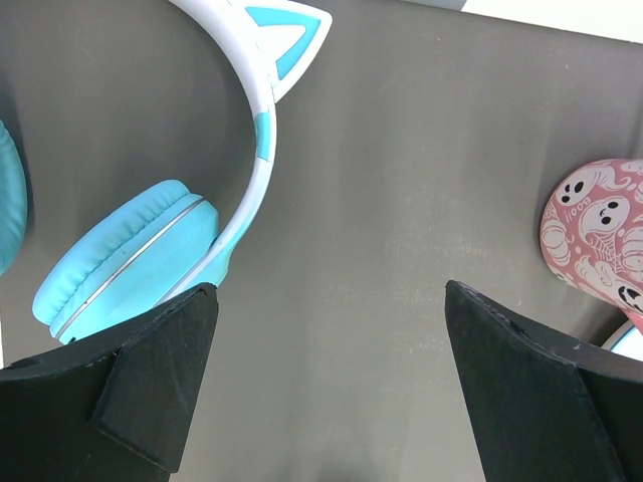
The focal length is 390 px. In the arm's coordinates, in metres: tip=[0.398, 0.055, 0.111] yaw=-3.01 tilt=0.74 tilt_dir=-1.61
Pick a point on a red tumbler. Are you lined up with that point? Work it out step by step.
Red tumbler: pixel (598, 236)
Spot straight below the gripper: (308, 251)
Error right in the image: about 0.150 m
Error up in the image: about 0.011 m
Image right, in the arm's axes = (cos(yaw), sin(yaw)) = (cos(-3.01), sin(-3.01)) = (-0.991, -0.131)
Image up, in the arm's axes = (-sin(yaw), cos(yaw)) = (0.131, -0.991)
Move = error right * image right + error up * image up = 0.150 * (-0.991, -0.131) + 0.011 * (0.131, -0.991) = (-0.147, -0.031) m
Target = tip + move = (0.398, 0.055) + (-0.147, -0.031) = (0.251, 0.024) m
Distance to move = sqrt((-0.147)^2 + (-0.031)^2) = 0.150 m
Lined up (within 0.02 m)? 0.150 >= 0.02, so no
